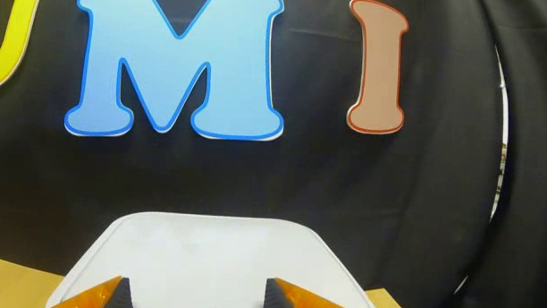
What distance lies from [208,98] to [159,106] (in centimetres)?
7.3

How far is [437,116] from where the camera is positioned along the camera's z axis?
53.4 centimetres

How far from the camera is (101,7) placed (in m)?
0.33

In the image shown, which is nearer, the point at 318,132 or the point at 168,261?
the point at 168,261

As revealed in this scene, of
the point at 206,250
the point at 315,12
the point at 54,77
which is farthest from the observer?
the point at 315,12

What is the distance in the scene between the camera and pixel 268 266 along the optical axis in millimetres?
196

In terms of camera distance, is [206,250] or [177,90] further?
[177,90]

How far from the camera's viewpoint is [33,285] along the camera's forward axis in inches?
14.16

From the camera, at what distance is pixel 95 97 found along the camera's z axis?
357mm

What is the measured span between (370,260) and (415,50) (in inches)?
19.88

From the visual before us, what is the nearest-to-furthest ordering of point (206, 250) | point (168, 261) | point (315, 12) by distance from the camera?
point (168, 261)
point (206, 250)
point (315, 12)

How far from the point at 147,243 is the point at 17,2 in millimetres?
562

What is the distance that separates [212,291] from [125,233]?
10.8 cm

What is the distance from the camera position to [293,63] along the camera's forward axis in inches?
17.32

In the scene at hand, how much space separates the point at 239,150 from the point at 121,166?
19.1 cm

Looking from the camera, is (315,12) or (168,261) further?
(315,12)

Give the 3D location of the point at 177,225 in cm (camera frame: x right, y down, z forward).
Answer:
(-8.7, 7.5, 24.5)

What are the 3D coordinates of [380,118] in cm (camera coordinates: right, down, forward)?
(20.3, -7.5, 50.5)

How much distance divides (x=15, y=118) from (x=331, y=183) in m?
0.58

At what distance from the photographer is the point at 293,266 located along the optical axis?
0.655 ft

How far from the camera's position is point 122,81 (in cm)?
36.3

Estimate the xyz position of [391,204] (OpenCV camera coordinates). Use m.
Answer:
(0.252, 0.111, 0.551)

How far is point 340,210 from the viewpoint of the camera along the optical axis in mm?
524
